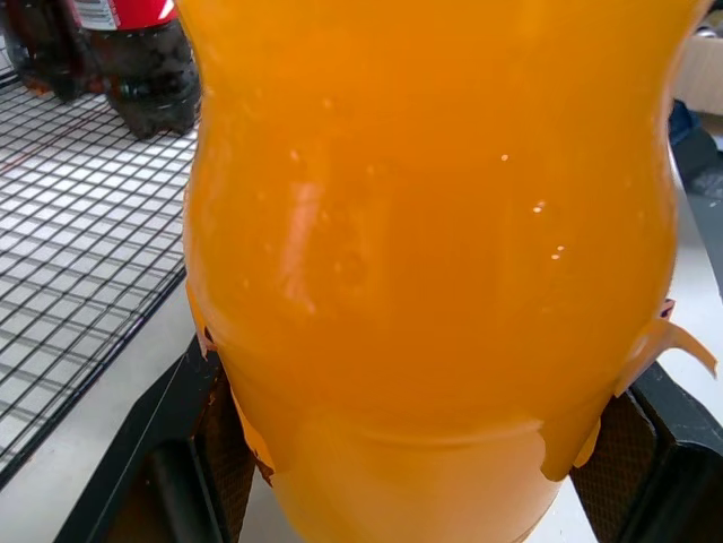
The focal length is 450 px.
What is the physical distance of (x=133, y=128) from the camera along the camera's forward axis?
28.1 centimetres

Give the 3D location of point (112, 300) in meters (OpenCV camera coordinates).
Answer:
(-0.107, 0.012, 0.192)

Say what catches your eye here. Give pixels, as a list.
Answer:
- orange bottle [429,250]

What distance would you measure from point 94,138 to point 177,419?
0.969ft

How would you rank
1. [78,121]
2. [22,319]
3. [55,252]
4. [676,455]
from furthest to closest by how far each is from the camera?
[78,121]
[55,252]
[22,319]
[676,455]

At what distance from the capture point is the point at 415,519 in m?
0.066

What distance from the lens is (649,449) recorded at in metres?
0.061

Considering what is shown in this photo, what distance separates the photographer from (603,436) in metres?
0.070

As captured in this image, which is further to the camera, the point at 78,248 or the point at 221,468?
the point at 78,248

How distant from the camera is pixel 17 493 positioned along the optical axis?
13.6cm

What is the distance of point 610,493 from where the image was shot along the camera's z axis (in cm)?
6.8

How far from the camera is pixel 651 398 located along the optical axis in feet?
0.207

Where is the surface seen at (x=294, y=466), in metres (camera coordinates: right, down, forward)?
(-0.010, 0.028, 0.064)

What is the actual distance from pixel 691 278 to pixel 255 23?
0.218 meters

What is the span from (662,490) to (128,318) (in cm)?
18.6

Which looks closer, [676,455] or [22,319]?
[676,455]

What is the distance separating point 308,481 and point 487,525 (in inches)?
1.16

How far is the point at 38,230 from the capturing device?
22.6cm
